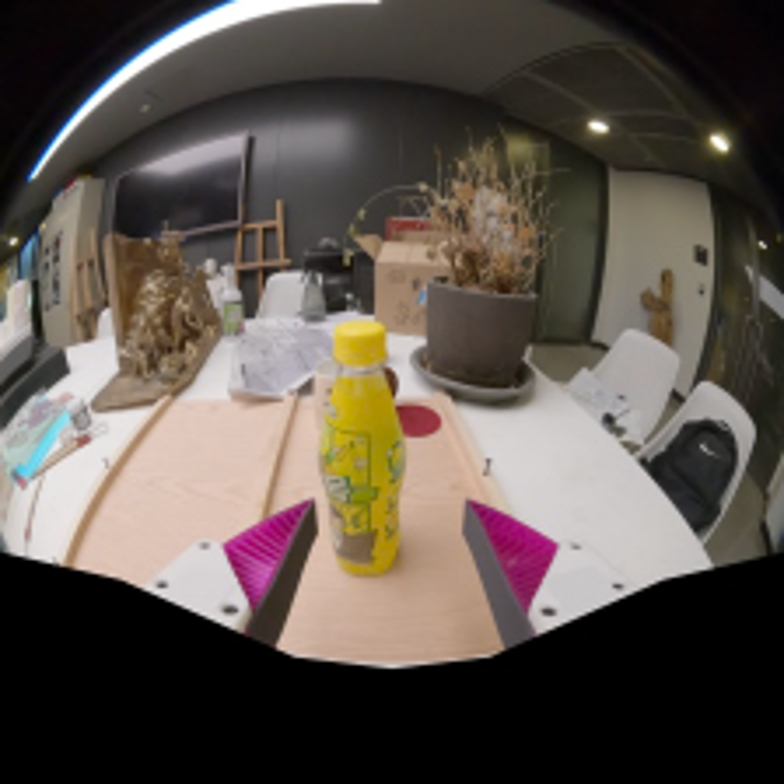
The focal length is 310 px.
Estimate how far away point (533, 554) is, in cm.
9.9
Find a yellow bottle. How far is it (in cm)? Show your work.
Location: (362, 446)
Opposite edges: (320, 448), (404, 448)
Apparent span = 404 − 320 = 84 px
Real span ≈ 5.4 cm
Distance = focal length × real span ÷ apparent span = 310 × 5.4 ÷ 84 = 19.9 cm
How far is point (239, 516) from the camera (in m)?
0.296
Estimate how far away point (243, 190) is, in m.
1.841
